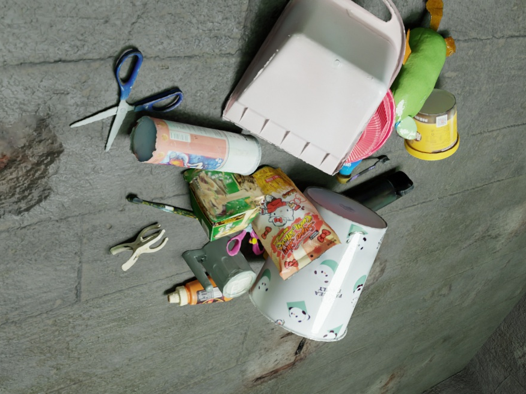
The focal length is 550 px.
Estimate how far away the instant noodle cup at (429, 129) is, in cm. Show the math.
Endpoints: (435, 88), (435, 160)
True span ≈ 15.5 cm
Apparent span = 160 − 88 = 72 px
Depth = focal length × true span ÷ apparent span = 550 × 15.5 ÷ 72 = 118.4 cm
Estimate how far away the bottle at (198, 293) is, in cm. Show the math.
Endpoints: (167, 294), (231, 298)
True span ≈ 13.8 cm
Apparent span = √((231 − 167)² + (298 − 294)²) = 64 px
Depth = focal length × true span ÷ apparent span = 550 × 13.8 ÷ 64 = 118.6 cm
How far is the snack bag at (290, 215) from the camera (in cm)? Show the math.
Endpoints: (252, 173), (312, 260)
True span ≈ 19.9 cm
Apparent span = √((312 − 252)² + (260 − 173)²) = 106 px
Depth = focal length × true span ÷ apparent span = 550 × 19.9 ÷ 106 = 103.3 cm
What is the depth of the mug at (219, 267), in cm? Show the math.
Endpoints: (205, 244), (240, 295)
True span ≈ 12.7 cm
Apparent span = √((240 − 205)² + (295 − 244)²) = 62 px
Depth = focal length × true span ÷ apparent span = 550 × 12.7 ÷ 62 = 112.7 cm
